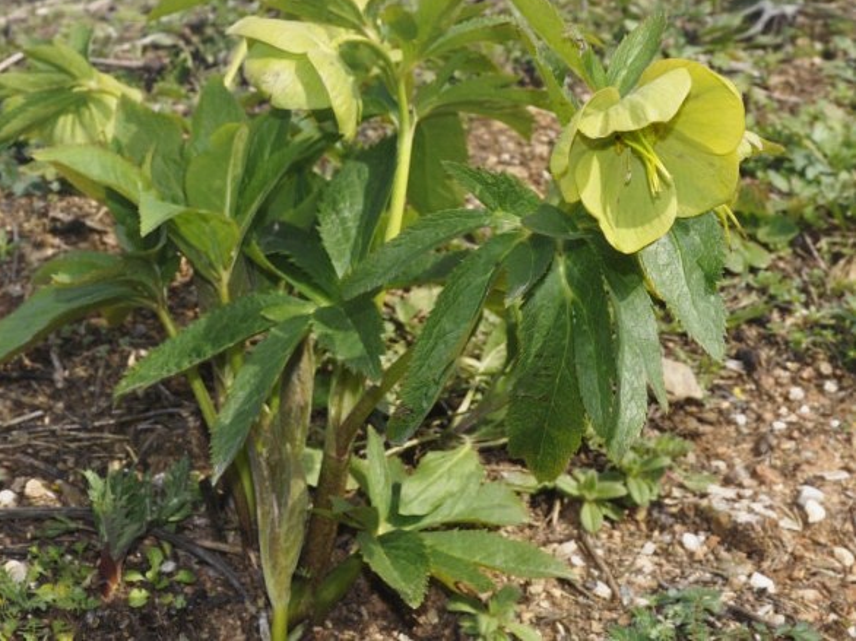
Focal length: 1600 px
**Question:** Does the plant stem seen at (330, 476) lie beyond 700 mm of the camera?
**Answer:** No

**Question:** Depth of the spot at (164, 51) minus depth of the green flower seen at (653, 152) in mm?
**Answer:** Around 529 mm

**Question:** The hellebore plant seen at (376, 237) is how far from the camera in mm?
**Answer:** Around 529 mm

